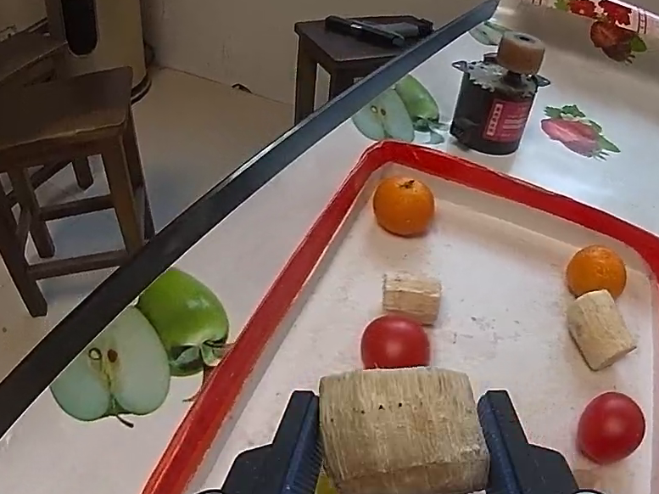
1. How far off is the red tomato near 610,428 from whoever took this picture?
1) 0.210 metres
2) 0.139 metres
1
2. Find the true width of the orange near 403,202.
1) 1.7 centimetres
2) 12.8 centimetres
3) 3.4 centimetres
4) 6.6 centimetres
3
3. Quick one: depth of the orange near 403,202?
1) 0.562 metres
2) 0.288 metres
2
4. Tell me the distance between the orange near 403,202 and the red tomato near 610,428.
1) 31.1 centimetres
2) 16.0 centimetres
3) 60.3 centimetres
2
